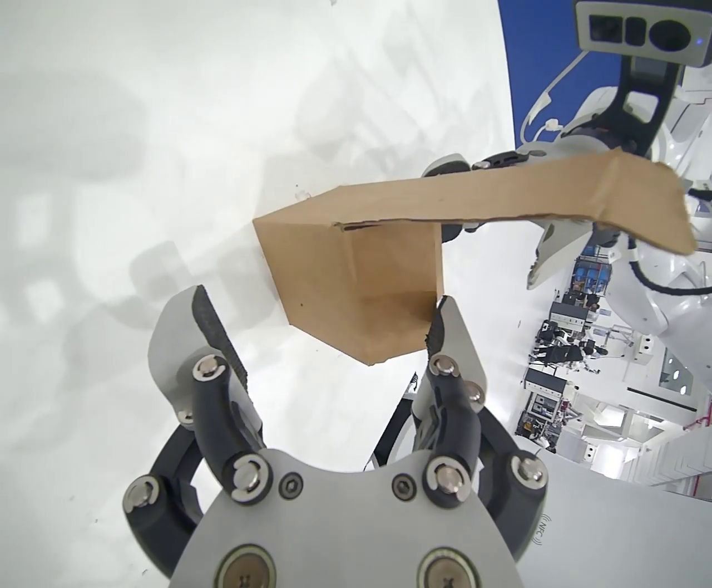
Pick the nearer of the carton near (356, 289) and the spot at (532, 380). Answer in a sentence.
Between the spot at (532, 380) and the carton near (356, 289), the nearer to the camera turns out to be the carton near (356, 289).
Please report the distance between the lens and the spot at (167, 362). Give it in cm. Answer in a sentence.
From the viewpoint of this photo, the spot at (167, 362) is 7.7 cm away.
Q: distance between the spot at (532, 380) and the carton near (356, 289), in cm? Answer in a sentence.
The spot at (532, 380) and the carton near (356, 289) are 673.7 cm apart.
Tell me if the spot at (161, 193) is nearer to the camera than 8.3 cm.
no
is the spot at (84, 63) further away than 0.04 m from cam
yes
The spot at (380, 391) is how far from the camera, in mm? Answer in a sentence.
The estimated depth of the spot at (380, 391) from the camera is 319 mm.
